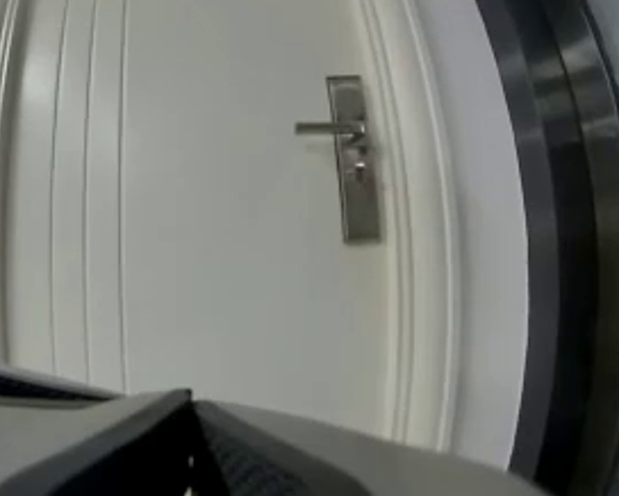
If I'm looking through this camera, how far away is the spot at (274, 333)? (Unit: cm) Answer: 63.3 cm
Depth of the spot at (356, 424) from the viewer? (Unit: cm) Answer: 66.0 cm
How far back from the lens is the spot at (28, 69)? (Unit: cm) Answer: 53.1 cm
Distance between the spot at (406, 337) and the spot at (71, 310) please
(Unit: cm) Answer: 64.2 cm
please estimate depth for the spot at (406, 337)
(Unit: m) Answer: 0.652 m
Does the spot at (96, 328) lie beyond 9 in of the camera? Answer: yes
